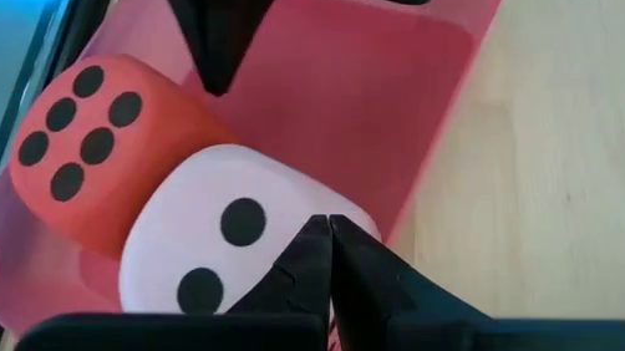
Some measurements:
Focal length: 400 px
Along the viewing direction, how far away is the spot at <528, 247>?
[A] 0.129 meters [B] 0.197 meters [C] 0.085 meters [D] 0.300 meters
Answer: B
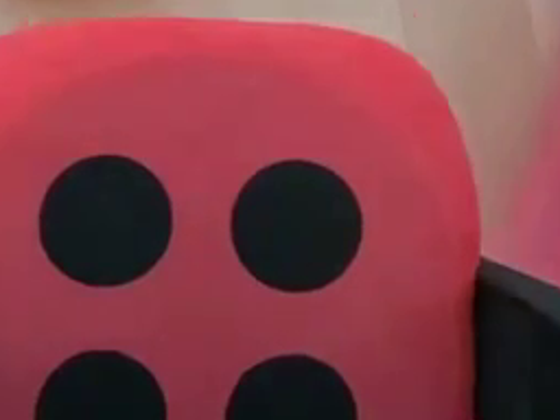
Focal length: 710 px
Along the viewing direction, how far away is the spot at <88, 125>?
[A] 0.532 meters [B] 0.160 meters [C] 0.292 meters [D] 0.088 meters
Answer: D
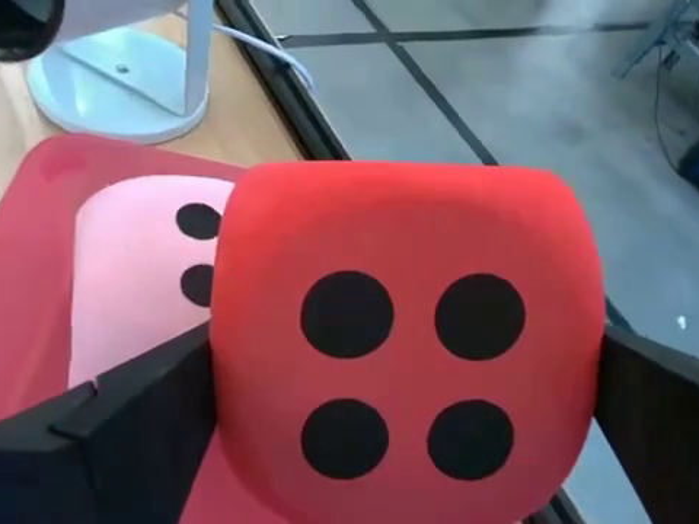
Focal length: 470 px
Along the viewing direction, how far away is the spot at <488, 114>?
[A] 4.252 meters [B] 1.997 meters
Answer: B
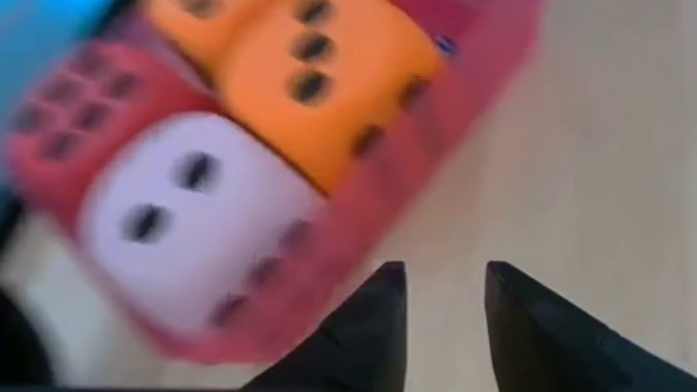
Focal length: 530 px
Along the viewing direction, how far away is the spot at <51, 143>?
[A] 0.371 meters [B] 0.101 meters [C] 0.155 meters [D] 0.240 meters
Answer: D
